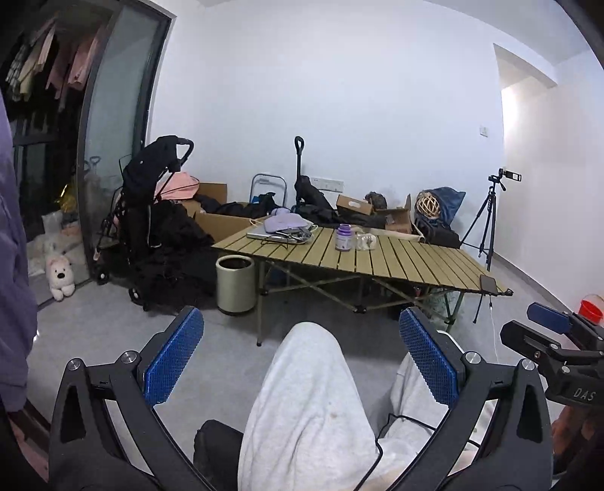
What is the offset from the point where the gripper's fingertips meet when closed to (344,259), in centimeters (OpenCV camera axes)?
(15.9, 3.2, 69.7)

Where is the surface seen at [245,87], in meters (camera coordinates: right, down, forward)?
(-0.454, -1.286, 1.609)

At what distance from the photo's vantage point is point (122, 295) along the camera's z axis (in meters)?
1.159

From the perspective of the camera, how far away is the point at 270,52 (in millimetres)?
1480

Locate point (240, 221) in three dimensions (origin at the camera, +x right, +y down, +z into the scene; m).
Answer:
(-0.329, -0.108, 1.250)

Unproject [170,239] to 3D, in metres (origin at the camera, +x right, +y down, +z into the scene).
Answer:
(-0.673, -0.006, 1.080)

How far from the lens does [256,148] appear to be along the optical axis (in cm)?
175.1

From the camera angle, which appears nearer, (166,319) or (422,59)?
(166,319)

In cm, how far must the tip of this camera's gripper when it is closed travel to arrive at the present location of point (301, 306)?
126.8

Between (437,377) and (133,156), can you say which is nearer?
(437,377)

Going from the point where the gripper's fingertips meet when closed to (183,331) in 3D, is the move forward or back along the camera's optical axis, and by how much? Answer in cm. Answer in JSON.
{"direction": "back", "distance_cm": 4.0}

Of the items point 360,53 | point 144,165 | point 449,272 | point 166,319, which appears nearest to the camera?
point 449,272

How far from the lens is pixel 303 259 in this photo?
794 millimetres

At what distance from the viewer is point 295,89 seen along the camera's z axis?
155.9 cm

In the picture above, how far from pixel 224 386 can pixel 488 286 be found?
1.065 meters

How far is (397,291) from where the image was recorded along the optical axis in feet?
2.520

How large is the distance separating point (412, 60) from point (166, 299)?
7.972 feet

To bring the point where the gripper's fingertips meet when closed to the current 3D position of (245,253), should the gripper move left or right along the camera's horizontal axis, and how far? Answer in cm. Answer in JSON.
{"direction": "left", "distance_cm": 19.2}

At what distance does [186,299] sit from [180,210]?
0.499 m

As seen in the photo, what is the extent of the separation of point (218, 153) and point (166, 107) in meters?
0.680

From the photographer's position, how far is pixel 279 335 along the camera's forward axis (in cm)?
108.5

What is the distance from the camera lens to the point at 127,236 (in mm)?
996

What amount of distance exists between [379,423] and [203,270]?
1064mm

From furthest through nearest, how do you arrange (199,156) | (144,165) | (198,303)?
1. (199,156)
2. (198,303)
3. (144,165)

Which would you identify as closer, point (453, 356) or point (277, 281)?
point (453, 356)

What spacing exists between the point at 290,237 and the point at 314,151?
101.8 cm

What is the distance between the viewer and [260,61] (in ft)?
4.982
